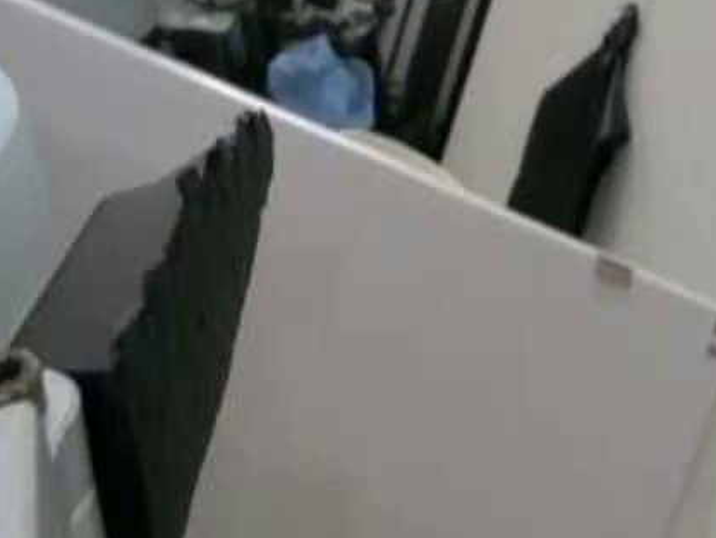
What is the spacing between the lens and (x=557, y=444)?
959mm

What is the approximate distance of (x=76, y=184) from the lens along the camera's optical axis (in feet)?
2.683

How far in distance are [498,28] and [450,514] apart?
4.193 feet

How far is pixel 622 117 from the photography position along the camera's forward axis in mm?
1320

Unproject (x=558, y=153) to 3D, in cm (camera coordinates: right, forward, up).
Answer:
(35.5, 142.9, 15.1)

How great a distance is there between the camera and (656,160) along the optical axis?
3.978ft

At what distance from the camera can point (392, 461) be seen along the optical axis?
3.082 ft

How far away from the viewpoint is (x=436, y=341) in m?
0.907

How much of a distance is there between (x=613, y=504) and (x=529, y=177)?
63.3cm

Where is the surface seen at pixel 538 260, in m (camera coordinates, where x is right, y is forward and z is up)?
(0.198, 0.896, 0.007)

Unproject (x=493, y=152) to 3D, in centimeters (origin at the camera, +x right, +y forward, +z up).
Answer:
(31.7, 189.5, 20.2)

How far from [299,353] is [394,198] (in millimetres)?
157

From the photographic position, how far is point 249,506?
3.063 ft

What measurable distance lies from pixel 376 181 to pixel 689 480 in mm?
486

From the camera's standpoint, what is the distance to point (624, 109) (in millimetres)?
1331

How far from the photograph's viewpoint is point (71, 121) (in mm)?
804

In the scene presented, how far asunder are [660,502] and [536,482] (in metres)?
0.165
